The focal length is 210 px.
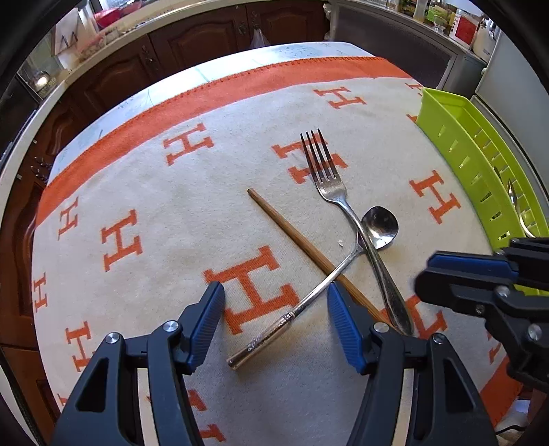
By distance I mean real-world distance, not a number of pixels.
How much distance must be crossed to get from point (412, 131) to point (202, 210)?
0.23 meters

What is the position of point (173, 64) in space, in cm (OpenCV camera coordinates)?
(-37.3, -62.9, 53.3)

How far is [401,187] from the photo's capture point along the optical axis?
0.15 metres

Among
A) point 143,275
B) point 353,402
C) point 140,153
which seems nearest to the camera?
point 353,402

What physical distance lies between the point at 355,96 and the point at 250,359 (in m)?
0.27

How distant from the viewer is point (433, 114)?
0.477 feet

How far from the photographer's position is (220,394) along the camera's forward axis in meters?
0.10

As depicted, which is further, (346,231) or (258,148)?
(258,148)

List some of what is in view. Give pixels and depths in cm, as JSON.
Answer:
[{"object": "spoon", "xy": [319, 288], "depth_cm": 12.2}]

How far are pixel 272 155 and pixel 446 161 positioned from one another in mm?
184

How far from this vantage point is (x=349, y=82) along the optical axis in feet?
0.69

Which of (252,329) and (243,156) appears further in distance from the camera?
(243,156)

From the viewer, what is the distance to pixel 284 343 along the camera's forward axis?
0.11m

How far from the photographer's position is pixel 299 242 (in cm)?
13.3

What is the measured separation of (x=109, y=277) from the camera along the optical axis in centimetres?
13.1

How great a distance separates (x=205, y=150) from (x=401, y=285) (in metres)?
0.19

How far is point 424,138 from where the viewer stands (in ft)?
0.56

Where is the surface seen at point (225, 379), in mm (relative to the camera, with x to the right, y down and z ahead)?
(-29, 91, 104)
